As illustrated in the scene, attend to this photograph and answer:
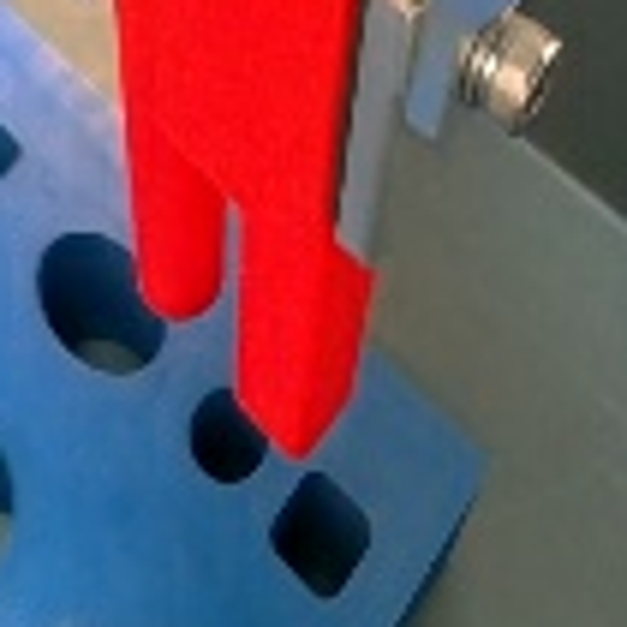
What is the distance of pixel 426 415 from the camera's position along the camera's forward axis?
273 millimetres

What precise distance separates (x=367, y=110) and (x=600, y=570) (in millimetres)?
226

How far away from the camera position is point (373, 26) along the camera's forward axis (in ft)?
0.366

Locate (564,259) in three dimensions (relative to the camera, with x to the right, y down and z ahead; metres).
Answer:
(0.092, -0.015, 0.362)

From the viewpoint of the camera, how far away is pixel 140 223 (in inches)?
7.09

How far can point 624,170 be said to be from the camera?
1.189ft

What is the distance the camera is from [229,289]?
11.09 inches

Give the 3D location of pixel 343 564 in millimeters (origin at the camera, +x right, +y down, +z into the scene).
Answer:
(8, 55, 282)

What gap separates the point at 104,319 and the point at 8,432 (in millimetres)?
64

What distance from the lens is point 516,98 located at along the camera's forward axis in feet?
0.368

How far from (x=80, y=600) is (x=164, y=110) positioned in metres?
0.126

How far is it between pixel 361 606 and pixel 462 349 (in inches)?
4.39

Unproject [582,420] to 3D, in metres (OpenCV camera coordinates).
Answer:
(0.091, 0.027, 0.335)

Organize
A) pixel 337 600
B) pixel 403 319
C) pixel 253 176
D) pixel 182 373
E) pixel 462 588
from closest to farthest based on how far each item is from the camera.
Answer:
pixel 253 176, pixel 337 600, pixel 182 373, pixel 462 588, pixel 403 319

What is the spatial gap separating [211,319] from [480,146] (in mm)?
149

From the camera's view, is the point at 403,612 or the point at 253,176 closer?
the point at 253,176

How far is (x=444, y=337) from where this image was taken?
0.343 metres

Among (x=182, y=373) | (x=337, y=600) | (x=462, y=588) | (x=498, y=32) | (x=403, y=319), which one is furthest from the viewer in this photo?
(x=403, y=319)

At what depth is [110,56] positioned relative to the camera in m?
0.384

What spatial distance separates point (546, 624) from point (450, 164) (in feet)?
0.452

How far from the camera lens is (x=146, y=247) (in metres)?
0.183

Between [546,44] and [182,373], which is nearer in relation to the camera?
[546,44]

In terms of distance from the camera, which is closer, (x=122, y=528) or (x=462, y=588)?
(x=122, y=528)
